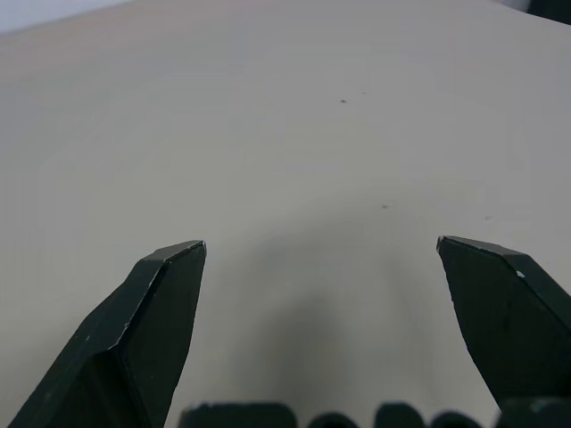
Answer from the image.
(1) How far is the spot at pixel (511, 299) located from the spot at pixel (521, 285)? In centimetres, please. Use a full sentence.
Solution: The segment joining the spot at pixel (511, 299) and the spot at pixel (521, 285) has a length of 0.4 centimetres.
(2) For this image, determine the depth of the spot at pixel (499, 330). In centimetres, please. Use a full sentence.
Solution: The camera sees the spot at pixel (499, 330) at a depth of 7.6 centimetres.
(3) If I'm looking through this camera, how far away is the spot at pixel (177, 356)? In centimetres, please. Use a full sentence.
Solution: The z-distance from the camera to the spot at pixel (177, 356) is 8.0 centimetres.
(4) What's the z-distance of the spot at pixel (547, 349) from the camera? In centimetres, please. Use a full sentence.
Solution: The distance between the camera and the spot at pixel (547, 349) comes out to 6.3 centimetres.
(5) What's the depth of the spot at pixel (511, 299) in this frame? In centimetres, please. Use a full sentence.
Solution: In camera coordinates, the spot at pixel (511, 299) has a depth of 7.2 centimetres.
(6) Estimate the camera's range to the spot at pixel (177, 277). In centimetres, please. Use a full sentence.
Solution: The scene depth at the spot at pixel (177, 277) is 8.1 centimetres.
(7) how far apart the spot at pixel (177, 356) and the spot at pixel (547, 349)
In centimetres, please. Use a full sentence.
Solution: The straight-line distance between the spot at pixel (177, 356) and the spot at pixel (547, 349) is 7.4 centimetres.
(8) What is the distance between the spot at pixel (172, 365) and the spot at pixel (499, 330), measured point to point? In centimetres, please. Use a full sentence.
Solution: The distance from the spot at pixel (172, 365) to the spot at pixel (499, 330) is 7.2 centimetres.
